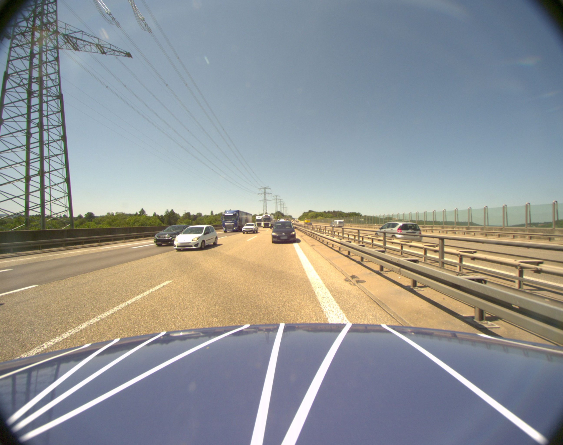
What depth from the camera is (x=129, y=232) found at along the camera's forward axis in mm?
21215

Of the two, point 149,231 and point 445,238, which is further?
point 149,231

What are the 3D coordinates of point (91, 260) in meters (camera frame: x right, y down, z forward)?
(-9.81, 1.81, 10.14)

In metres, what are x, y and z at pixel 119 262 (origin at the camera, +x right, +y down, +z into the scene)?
(-7.59, 1.75, 9.18)

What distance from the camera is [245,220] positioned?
4064 cm

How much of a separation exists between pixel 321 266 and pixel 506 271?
15.0ft

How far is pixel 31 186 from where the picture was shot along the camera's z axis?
114 feet

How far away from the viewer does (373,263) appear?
16.4 feet

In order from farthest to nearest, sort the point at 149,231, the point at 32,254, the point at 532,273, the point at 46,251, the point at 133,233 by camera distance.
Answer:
the point at 149,231
the point at 133,233
the point at 46,251
the point at 32,254
the point at 532,273

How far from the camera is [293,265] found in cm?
751

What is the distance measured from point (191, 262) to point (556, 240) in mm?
29392

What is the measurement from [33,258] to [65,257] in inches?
67.9

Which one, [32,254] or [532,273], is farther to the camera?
[32,254]

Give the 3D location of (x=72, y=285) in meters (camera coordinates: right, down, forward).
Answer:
(-6.18, 1.78, 5.80)

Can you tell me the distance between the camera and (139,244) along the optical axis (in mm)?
17422

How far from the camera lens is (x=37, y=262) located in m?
10.1

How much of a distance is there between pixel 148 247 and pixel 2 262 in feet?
20.7

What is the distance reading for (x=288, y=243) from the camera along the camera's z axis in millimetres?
15186

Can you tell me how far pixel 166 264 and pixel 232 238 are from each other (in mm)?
12903

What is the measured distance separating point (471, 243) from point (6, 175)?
180ft

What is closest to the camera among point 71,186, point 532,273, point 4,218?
point 532,273

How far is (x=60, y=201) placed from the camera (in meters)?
34.0

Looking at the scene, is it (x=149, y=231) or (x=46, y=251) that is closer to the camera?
(x=46, y=251)
